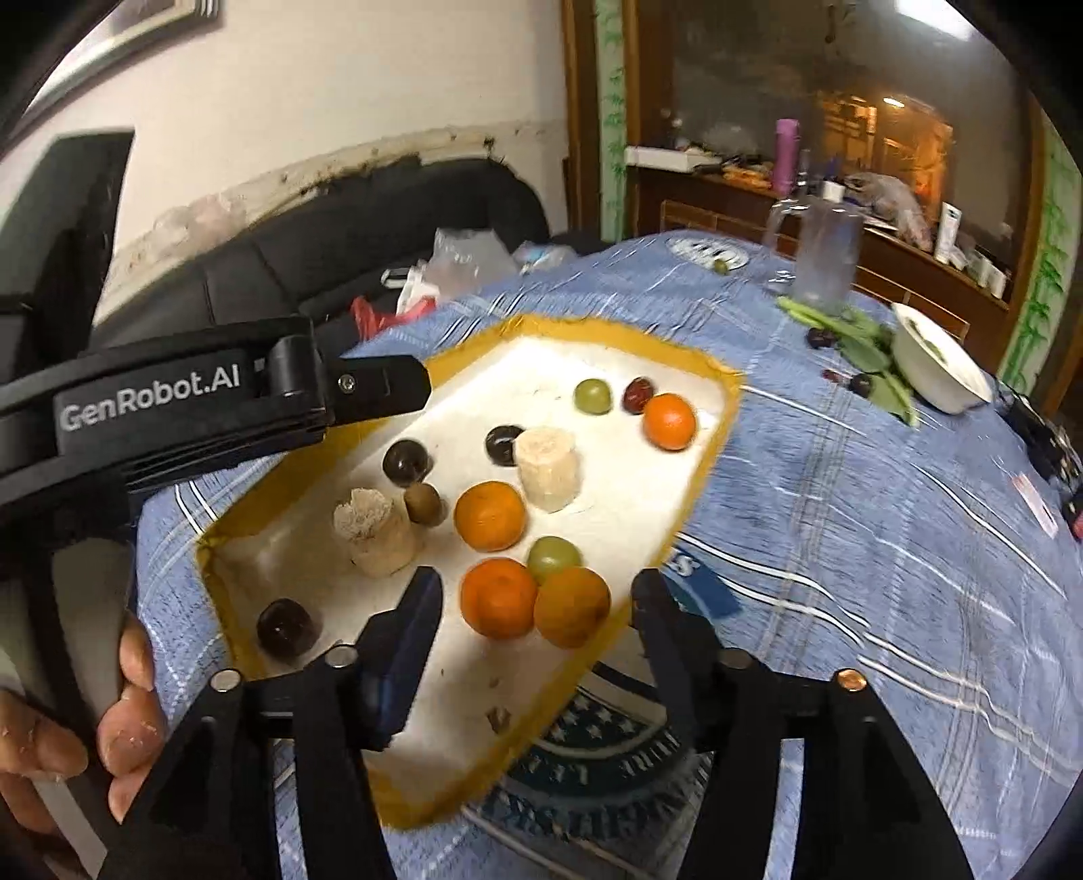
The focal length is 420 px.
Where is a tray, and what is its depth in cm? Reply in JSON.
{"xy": [272, 545], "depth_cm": 20.8}
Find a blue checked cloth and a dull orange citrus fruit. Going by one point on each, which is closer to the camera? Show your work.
Blue checked cloth: at (866, 542), depth ≈ 18.9 cm
Dull orange citrus fruit: at (498, 591), depth ≈ 16.1 cm
Compare the depths: 16.1 < 18.9
Answer: dull orange citrus fruit
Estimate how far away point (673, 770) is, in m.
0.125
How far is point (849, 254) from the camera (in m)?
0.320
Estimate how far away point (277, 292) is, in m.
0.756
